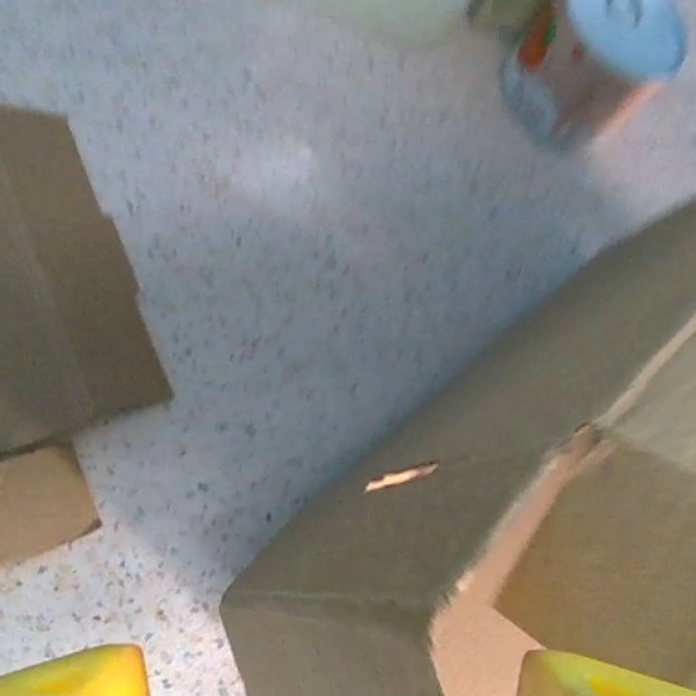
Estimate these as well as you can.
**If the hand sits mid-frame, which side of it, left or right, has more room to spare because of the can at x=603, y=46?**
left

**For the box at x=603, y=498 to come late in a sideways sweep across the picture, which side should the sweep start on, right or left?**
left

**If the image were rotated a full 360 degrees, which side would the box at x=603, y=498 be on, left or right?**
right

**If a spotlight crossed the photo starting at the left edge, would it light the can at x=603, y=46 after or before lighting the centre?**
after

